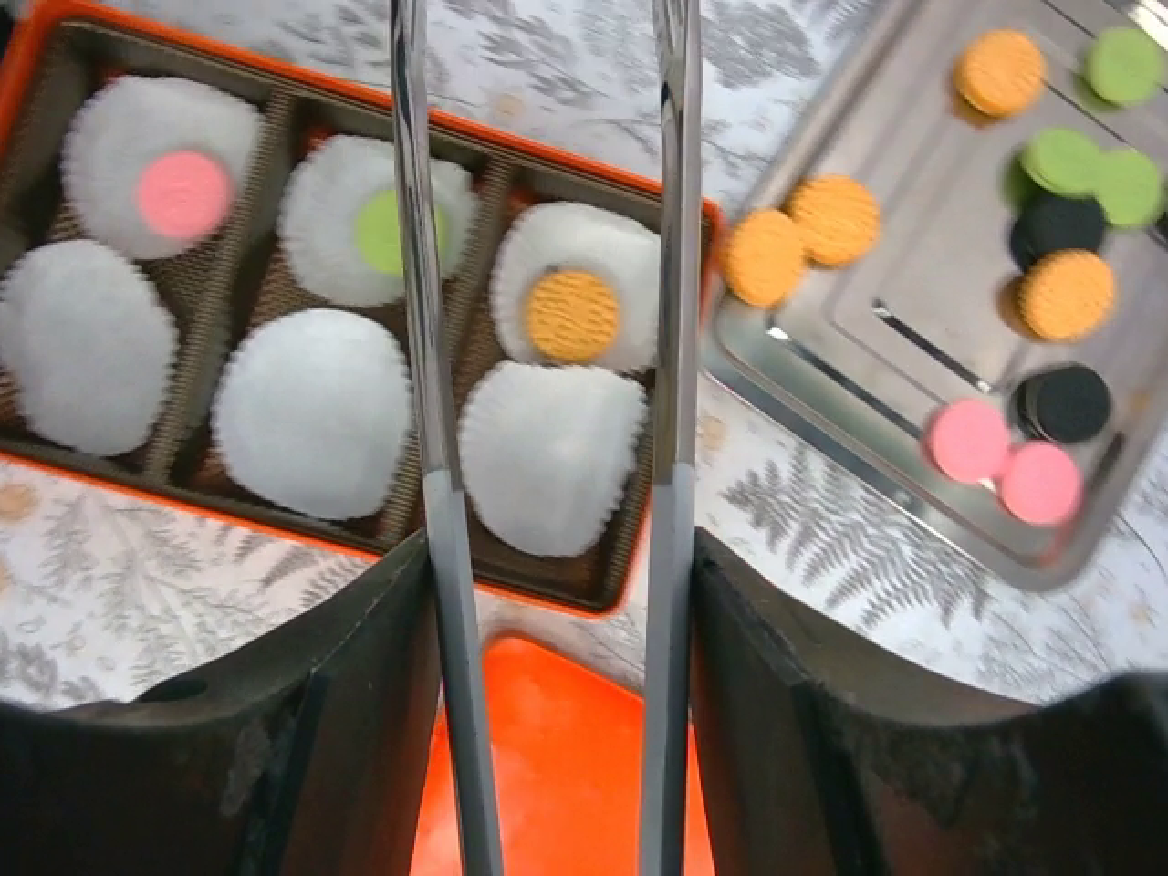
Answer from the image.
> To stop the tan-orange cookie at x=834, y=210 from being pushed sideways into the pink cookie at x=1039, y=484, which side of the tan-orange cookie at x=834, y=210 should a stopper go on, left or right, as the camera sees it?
right
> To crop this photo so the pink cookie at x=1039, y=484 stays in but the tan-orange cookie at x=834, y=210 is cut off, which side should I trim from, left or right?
left
